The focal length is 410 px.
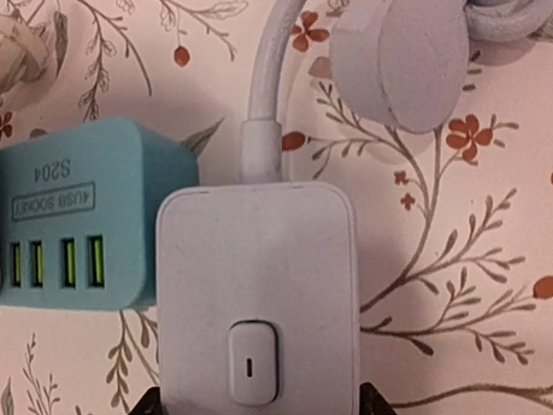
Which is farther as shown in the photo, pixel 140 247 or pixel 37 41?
pixel 37 41

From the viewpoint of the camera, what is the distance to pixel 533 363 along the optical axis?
92mm

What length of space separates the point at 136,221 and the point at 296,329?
0.043 m

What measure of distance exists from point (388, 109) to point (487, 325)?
0.204 feet

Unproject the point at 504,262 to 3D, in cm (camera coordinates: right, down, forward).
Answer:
(6.0, 1.5, 9.7)

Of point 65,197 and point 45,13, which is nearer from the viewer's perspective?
point 65,197

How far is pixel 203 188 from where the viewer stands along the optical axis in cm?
8.9

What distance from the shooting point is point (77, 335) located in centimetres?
12.6

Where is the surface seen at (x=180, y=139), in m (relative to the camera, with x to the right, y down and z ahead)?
(-0.030, -0.021, 0.125)

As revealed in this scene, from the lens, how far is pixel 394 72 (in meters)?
0.080

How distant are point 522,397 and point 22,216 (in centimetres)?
14.8

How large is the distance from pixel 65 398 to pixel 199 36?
0.137 meters

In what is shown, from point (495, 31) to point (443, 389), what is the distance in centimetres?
9.9

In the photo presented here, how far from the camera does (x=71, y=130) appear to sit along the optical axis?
3.88 inches

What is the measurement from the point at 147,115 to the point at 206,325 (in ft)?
0.252

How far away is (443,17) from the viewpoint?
0.085 meters

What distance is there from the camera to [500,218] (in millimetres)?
99

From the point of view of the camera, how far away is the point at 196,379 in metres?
0.082

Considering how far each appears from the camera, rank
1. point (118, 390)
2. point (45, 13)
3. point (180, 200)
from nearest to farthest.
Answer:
point (180, 200) < point (118, 390) < point (45, 13)

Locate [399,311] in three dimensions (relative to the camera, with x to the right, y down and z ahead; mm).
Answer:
(32, 27, 103)

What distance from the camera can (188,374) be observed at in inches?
3.23

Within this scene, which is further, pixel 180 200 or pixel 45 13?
pixel 45 13

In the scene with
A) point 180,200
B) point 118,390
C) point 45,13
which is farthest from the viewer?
point 45,13
